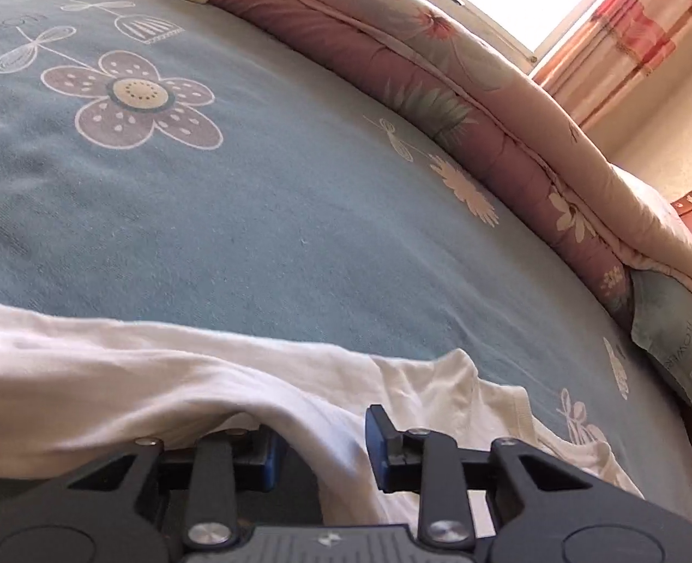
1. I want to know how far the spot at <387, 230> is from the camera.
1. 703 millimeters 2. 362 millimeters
2
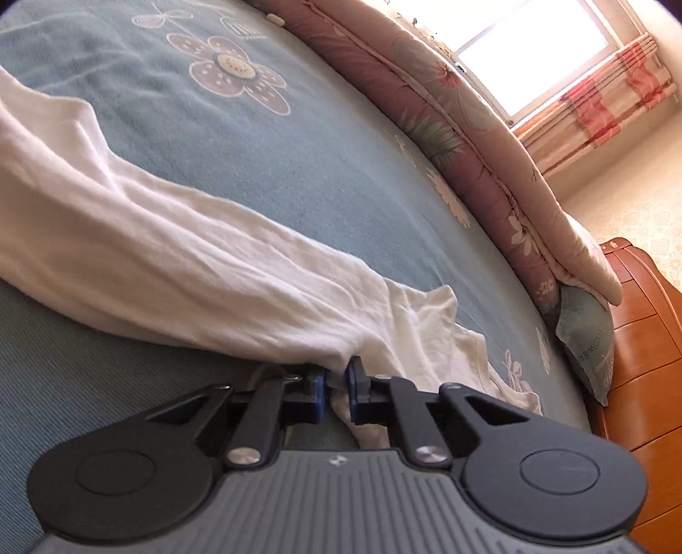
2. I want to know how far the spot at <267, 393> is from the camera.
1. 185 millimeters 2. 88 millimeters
2
